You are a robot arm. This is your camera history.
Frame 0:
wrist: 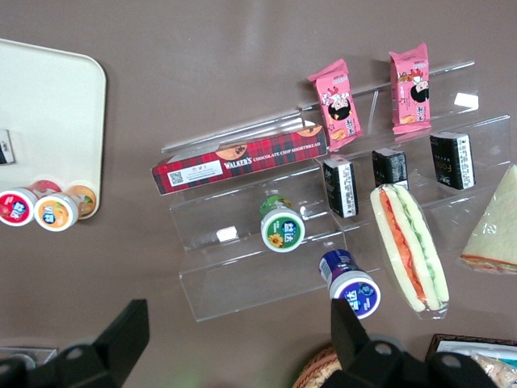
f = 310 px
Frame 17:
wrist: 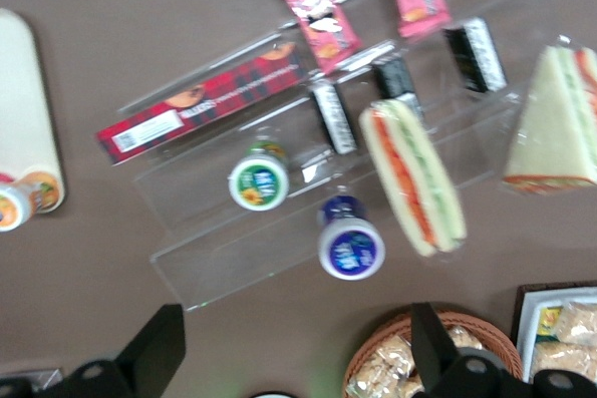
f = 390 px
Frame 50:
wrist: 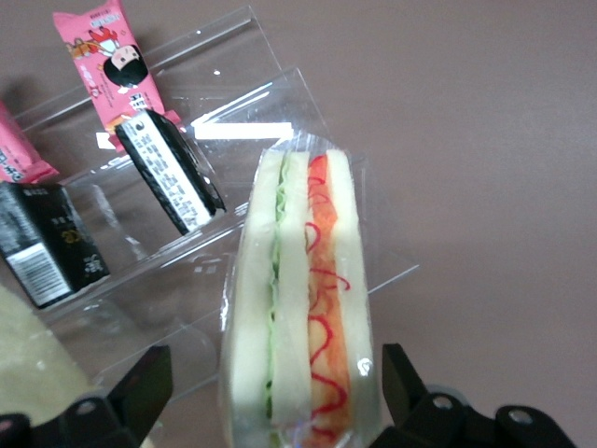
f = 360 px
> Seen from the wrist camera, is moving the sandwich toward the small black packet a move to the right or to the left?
left
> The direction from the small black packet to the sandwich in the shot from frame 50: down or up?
down
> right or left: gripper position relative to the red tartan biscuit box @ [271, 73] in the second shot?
right
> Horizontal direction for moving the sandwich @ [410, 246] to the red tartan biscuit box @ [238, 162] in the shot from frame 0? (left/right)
left
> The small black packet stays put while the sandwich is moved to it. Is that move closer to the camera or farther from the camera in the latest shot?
farther
